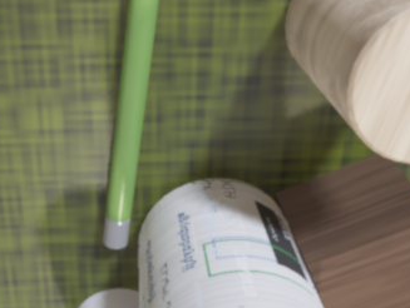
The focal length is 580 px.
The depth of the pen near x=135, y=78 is 21 centimeters.
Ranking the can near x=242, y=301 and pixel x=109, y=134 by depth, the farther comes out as pixel x=109, y=134.
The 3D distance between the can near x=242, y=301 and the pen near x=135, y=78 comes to 9 centimeters.
